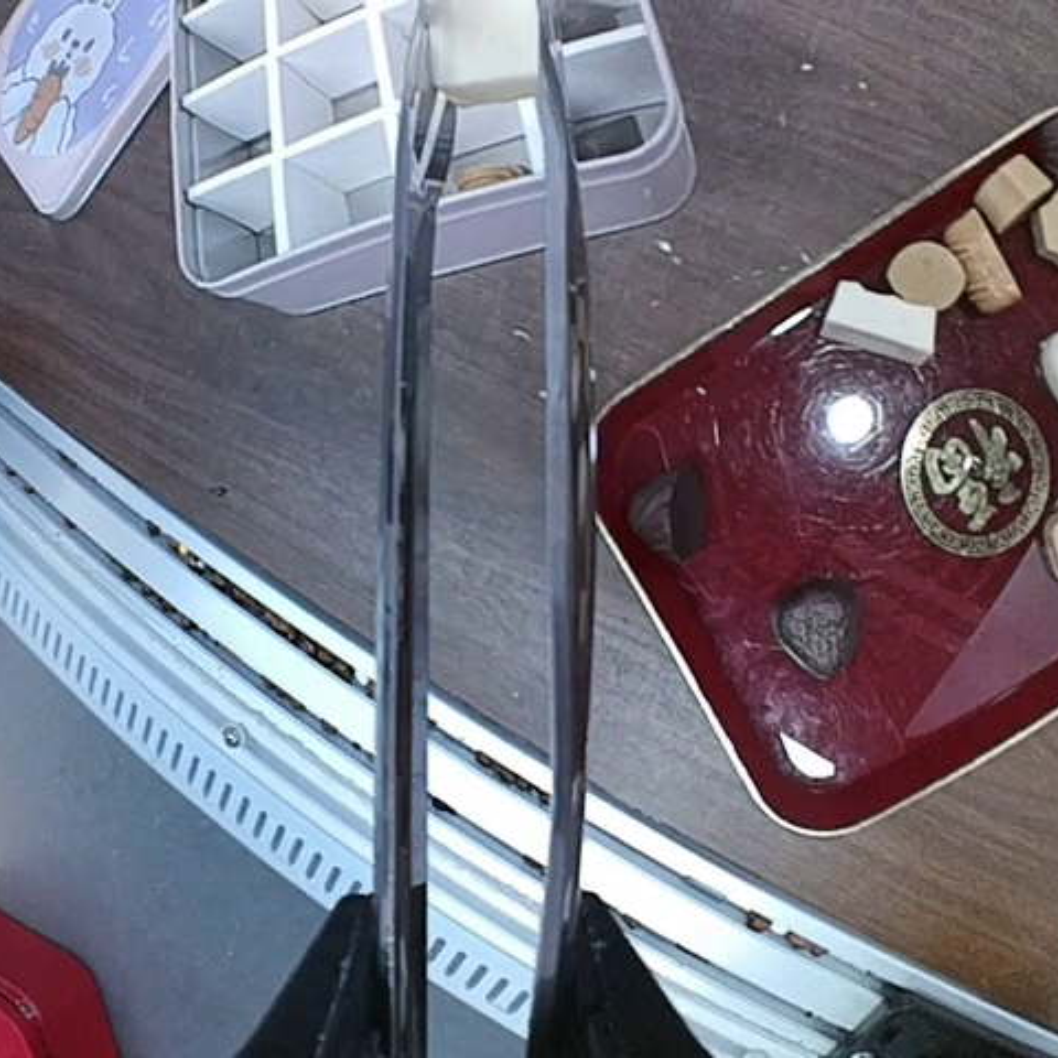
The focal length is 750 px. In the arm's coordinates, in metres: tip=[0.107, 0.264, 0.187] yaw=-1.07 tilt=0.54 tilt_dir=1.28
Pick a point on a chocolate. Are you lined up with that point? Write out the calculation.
Chocolate: at (816, 618)
Where the gripper would land: (471, 924)
Error right in the picture ≈ 0.052 m
Error up in the picture ≈ 0.018 m
Picture right, in the arm's axes = (cos(yaw), sin(yaw)) = (cos(-1.07), sin(-1.07)) = (0.480, -0.877)
Picture up, in the arm's axes = (-sin(yaw), cos(yaw)) = (0.877, 0.480)
Move = error right × picture right + error up × picture up = 0.052 × (0.480, -0.877) + 0.018 × (0.877, 0.480) = (0.041, -0.037) m
Target = tip + move = (0.107, 0.264) + (0.041, -0.037) = (0.148, 0.227) m
Distance to move = √(0.041² + (-0.037)²) = 0.055 m
Lined up (within 0.02 m)? 0.055 ≥ 0.02, so no
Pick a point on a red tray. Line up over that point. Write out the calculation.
Red tray: at (979, 649)
Where the gripper would land: (471, 924)
Error right in the picture ≈ 0.114 m
Error up in the picture ≈ 0.004 m
Picture right, in the arm's axes = (cos(yaw), sin(yaw)) = (cos(-1.07), sin(-1.07)) = (0.480, -0.877)
Picture up, in the arm's axes = (-sin(yaw), cos(yaw)) = (0.877, 0.480)
Move = error right × picture right + error up × picture up = 0.114 × (0.480, -0.877) + 0.004 × (0.877, 0.480) = (0.058, -0.098) m
Target = tip + move = (0.107, 0.264) + (0.058, -0.098) = (0.165, 0.166) m
Distance to move = √(0.058² + (-0.098)²) = 0.114 m
Lined up to begin with (within 0.02 m)? 0.114 ≥ 0.02, so no
